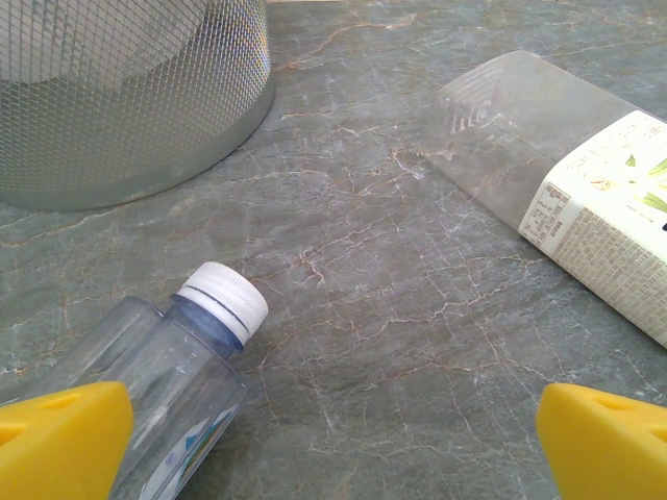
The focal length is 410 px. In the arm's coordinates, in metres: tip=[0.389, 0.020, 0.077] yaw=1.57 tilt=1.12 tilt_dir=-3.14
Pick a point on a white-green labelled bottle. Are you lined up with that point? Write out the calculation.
White-green labelled bottle: at (604, 230)
Going straight down, the gripper lands at: (338, 463)
Error right in the picture ≈ 0.104 m
Error up in the picture ≈ 0.072 m
Picture right, in the arm's axes = (cos(yaw), sin(yaw)) = (cos(1.57), sin(1.57)) = (0.001, 1.000)
Picture up, in the arm's axes = (-sin(yaw), cos(yaw)) = (-1.000, 0.001)
Move = error right · picture right + error up · picture up = 0.104 · (0.001, 1.000) + 0.072 · (-1.000, 0.001) = (-0.072, 0.104) m
New position = tip + move = (0.389, 0.020) + (-0.072, 0.104) = (0.317, 0.124) m
Length of the move = √((-0.072)² + 0.104²) = 0.126 m
Lined up (within 0.02 m)? 0.126 ≥ 0.02, so no
